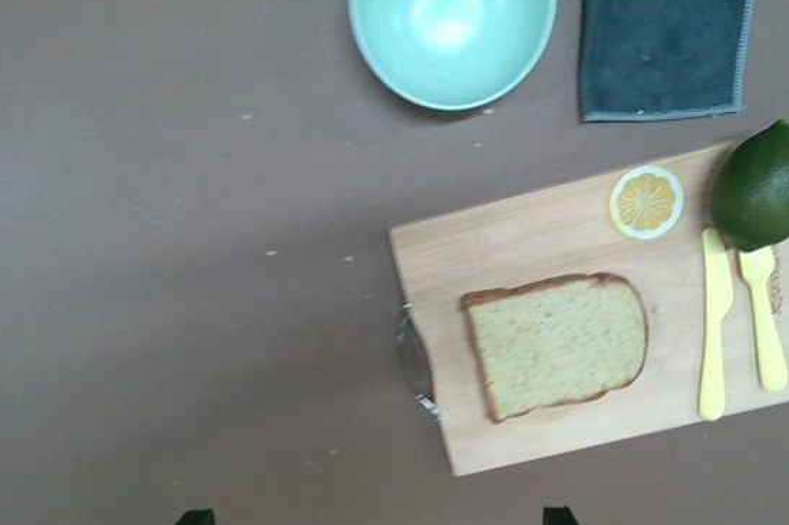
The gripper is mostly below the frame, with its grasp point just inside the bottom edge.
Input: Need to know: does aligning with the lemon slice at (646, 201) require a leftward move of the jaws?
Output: nope
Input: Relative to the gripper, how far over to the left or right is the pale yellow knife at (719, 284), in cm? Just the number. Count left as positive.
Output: -26.7
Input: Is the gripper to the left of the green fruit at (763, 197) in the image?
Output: yep
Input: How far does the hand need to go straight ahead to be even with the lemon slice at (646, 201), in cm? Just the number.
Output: 29.2
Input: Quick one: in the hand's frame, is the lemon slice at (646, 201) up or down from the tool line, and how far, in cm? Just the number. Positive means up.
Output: 11.7
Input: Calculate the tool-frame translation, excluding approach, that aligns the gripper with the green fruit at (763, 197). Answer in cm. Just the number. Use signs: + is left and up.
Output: [-25.4, 11.5]
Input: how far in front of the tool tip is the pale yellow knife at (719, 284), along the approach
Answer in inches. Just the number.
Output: 12.0
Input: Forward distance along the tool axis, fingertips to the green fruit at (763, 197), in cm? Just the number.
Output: 23.1
